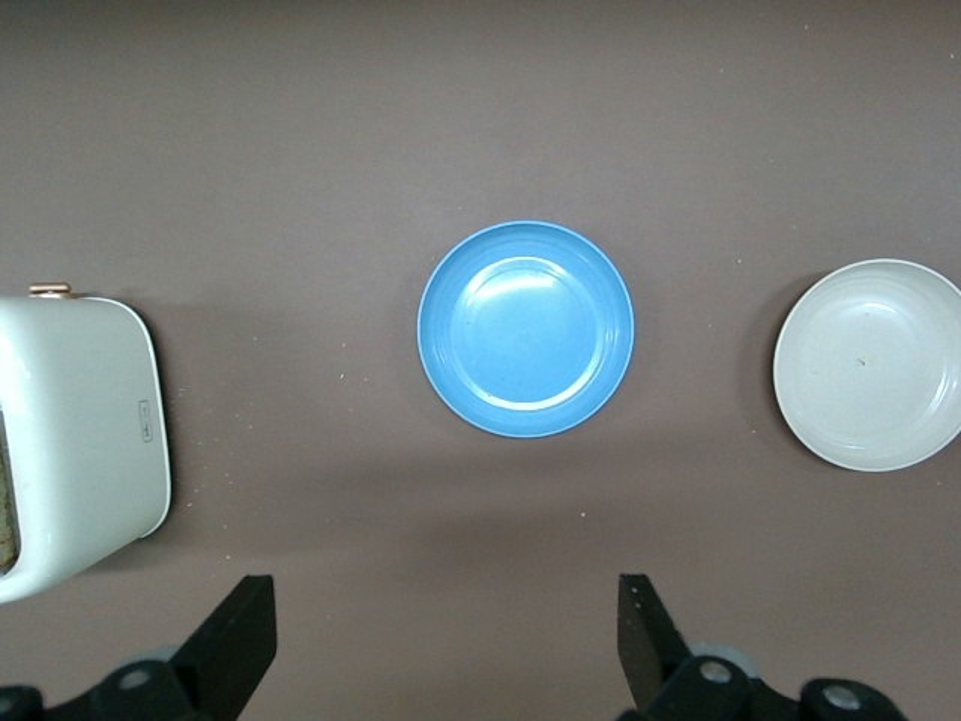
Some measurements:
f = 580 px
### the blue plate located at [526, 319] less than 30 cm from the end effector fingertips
No.

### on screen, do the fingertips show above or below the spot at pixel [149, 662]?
Above.

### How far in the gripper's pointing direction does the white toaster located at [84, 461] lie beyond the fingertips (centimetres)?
27.3 cm.

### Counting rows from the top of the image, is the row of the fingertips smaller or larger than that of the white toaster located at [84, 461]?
Larger.

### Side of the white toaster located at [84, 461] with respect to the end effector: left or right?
Left.

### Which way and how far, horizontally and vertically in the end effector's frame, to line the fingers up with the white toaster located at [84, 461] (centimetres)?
29.5 cm to the left and 3.4 cm down.

